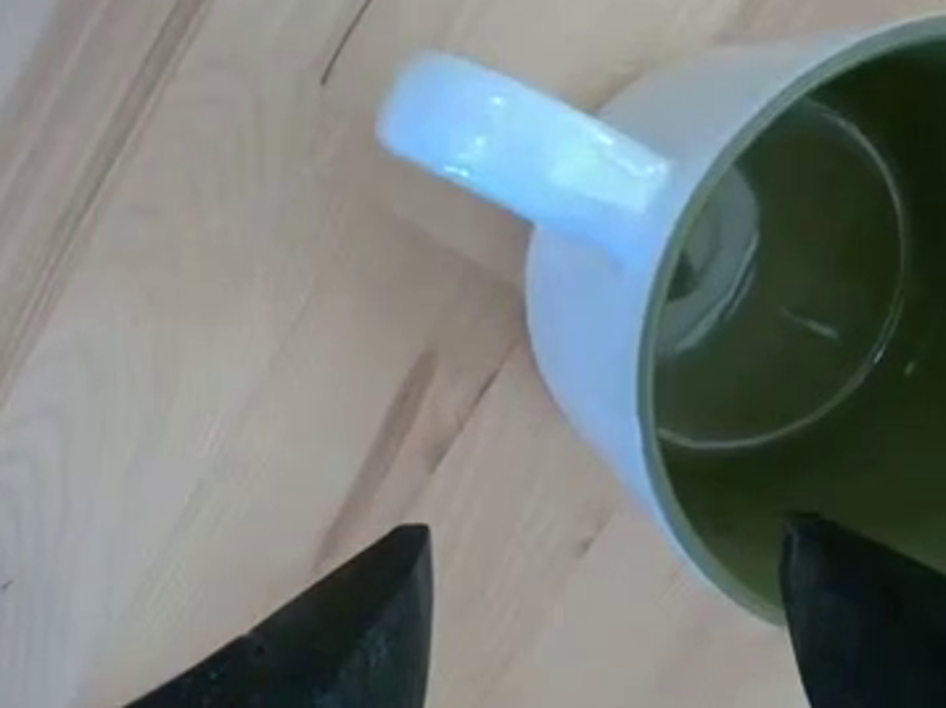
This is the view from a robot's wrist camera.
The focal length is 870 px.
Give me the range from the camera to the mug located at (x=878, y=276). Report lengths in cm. 20.5
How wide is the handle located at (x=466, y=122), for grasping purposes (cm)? 1.6
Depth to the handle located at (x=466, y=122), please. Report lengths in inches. 4.6
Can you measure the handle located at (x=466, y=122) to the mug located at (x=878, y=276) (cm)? 12.9
